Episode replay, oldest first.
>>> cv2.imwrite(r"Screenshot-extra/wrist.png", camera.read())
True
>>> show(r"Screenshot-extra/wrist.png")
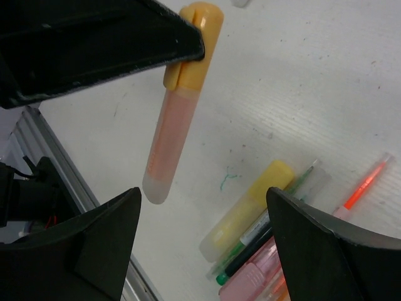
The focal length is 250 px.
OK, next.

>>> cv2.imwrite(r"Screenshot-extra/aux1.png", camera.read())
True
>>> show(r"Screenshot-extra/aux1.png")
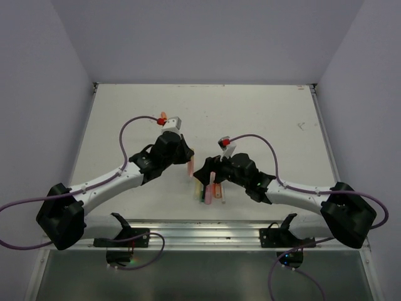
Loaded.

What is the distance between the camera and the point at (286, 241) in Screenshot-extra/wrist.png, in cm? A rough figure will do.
11 cm

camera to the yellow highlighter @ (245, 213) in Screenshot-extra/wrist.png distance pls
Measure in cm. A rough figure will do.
22 cm

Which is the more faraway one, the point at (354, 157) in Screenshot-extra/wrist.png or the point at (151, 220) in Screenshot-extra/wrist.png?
The point at (151, 220) in Screenshot-extra/wrist.png

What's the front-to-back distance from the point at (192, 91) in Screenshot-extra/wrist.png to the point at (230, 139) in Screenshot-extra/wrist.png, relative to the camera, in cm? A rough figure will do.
14 cm

